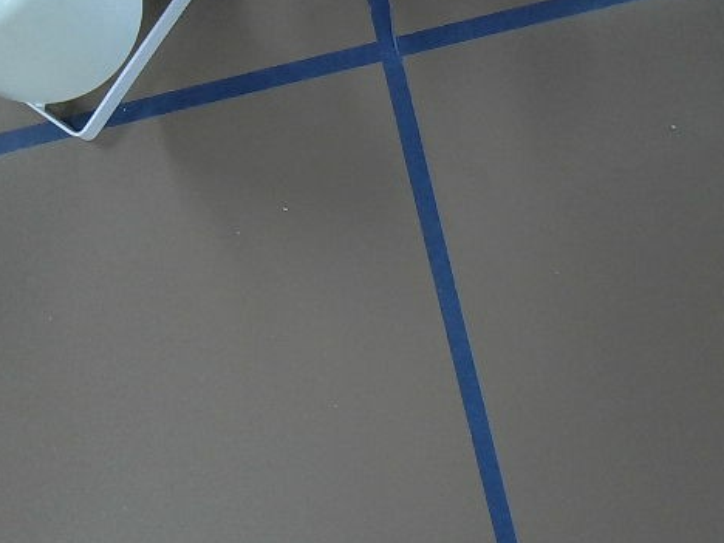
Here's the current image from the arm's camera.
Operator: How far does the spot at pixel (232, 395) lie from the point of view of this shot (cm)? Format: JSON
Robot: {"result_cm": 35.7}
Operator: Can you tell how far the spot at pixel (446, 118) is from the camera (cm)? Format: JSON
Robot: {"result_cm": 35.1}
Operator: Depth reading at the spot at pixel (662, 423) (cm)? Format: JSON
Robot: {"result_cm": 35.6}
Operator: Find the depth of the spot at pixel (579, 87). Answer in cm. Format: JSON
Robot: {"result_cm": 35.0}
